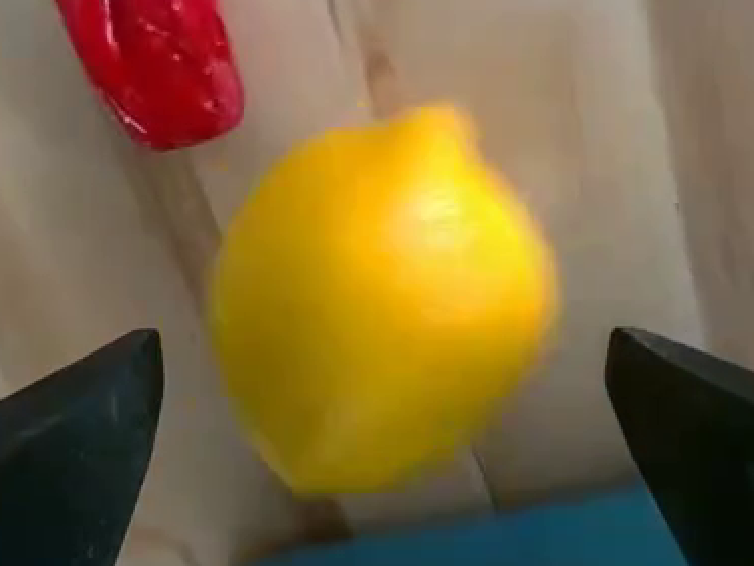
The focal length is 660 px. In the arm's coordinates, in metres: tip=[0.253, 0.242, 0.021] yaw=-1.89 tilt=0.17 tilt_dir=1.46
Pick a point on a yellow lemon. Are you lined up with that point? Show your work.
Yellow lemon: pixel (382, 293)
Where the gripper would land: (411, 284)
Gap right in the image: about -0.003 m
Gap up in the image: about 0.016 m
Image right, in the arm's axes = (cos(yaw), sin(yaw)) = (cos(-1.89), sin(-1.89)) = (-0.314, -0.949)
Image up, in the arm's axes = (-sin(yaw), cos(yaw)) = (0.949, -0.314)
Move = gap right * image right + gap up * image up = -0.003 * (-0.314, -0.949) + 0.016 * (0.949, -0.314) = (0.016, -0.002) m
Goal = tip + move = (0.253, 0.242) + (0.016, -0.002) = (0.269, 0.240) m
Length of the move = sqrt(0.016^2 + (-0.002)^2) = 0.016 m
Lined up (within 0.02 m)? 0.016 < 0.02, so yes
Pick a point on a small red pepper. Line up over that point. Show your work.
Small red pepper: pixel (148, 35)
Where the gripper would land: (411, 284)
Gap right in the image: about -0.043 m
Gap up in the image: about 0.051 m
Image right, in the arm's axes = (cos(yaw), sin(yaw)) = (cos(-1.89), sin(-1.89)) = (-0.314, -0.949)
Image up, in the arm's axes = (-sin(yaw), cos(yaw)) = (0.949, -0.314)
Move = gap right * image right + gap up * image up = -0.043 * (-0.314, -0.949) + 0.051 * (0.949, -0.314) = (0.062, 0.025) m
Goal = tip + move = (0.253, 0.242) + (0.062, 0.025) = (0.315, 0.267) m
Length of the move = sqrt(0.062^2 + 0.025^2) = 0.067 m
Lined up already (within 0.02 m)? 0.067 >= 0.02, so no
